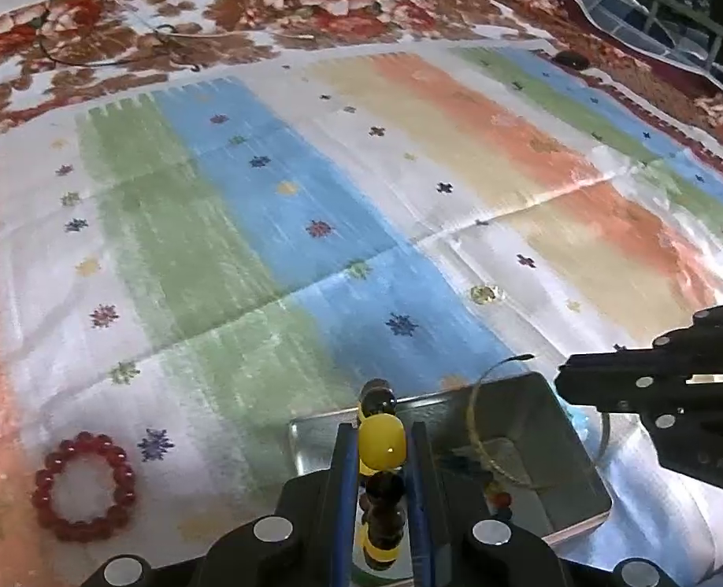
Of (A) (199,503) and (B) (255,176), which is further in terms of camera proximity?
(B) (255,176)

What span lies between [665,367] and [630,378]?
0.02 metres

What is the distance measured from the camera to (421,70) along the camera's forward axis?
0.69 meters

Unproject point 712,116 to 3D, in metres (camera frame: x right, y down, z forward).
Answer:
(0.733, -0.391, 0.776)

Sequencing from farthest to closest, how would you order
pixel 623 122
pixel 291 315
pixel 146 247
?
1. pixel 623 122
2. pixel 146 247
3. pixel 291 315

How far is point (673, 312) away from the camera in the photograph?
38.8 centimetres

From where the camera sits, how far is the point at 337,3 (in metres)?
0.83

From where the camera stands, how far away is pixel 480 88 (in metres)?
0.68

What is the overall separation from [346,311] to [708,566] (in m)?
0.34

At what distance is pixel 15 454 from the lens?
0.804 feet

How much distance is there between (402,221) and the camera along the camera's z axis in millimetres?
431

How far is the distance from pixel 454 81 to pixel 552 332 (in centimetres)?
47.5

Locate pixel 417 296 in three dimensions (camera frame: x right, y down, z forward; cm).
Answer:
(4.4, 0.2, 37.4)

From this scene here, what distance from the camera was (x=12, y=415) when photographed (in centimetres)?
26.2

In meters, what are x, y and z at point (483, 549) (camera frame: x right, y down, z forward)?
(0.019, 0.041, 0.068)

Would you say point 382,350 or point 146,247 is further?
point 146,247

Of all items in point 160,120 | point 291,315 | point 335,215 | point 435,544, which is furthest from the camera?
point 160,120

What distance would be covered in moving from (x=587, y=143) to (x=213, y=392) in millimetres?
583

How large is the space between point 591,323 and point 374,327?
0.606ft

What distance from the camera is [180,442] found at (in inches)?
10.69

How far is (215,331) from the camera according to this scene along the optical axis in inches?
12.95

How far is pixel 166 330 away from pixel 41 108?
0.47 meters

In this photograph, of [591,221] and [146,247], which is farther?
[591,221]
